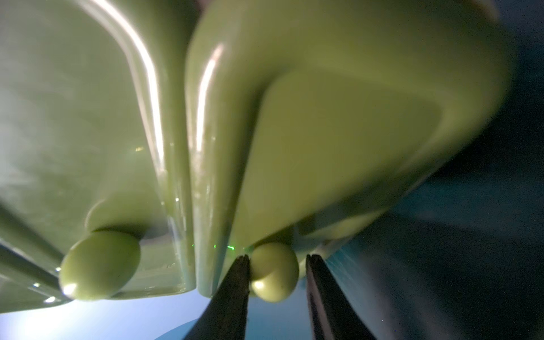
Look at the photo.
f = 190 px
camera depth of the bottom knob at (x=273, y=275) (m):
0.08
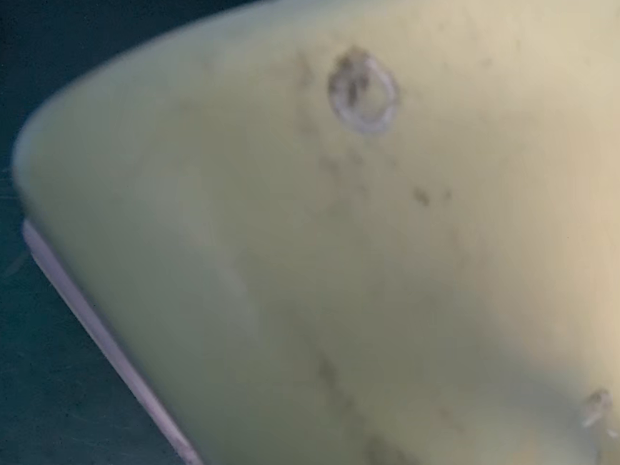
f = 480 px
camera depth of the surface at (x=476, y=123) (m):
0.06
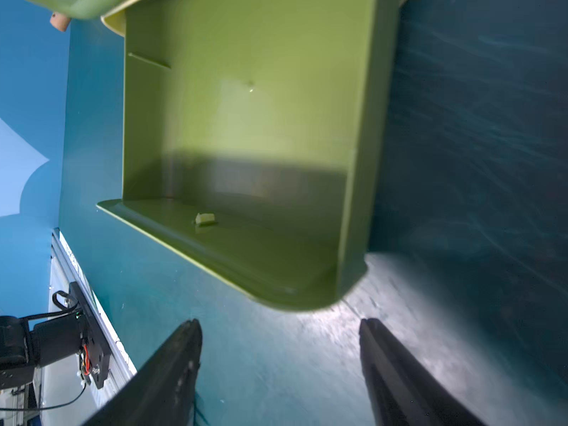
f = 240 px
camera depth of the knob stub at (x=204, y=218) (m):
0.14
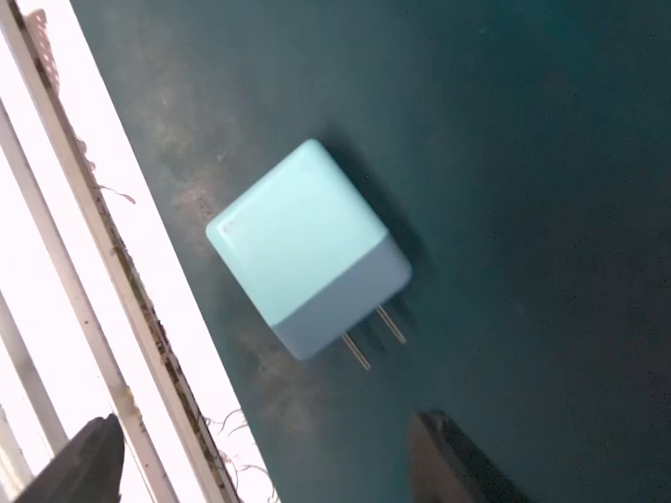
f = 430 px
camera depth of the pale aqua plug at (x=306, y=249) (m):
0.12
